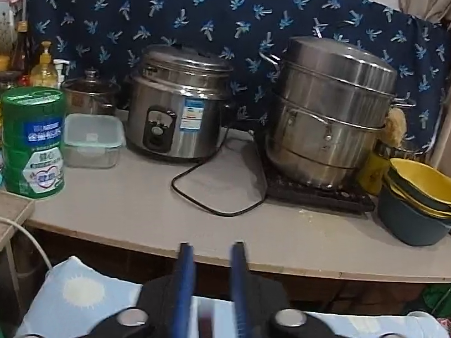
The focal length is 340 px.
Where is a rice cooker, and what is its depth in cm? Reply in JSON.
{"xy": [175, 103], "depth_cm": 75.2}
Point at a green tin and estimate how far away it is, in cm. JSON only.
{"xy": [34, 141], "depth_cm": 52.5}
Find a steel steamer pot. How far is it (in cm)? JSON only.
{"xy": [326, 114], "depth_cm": 68.2}
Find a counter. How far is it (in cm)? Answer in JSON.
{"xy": [156, 213], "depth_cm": 62.9}
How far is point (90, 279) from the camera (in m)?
0.46
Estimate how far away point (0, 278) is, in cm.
55.5
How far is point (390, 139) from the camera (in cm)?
83.2
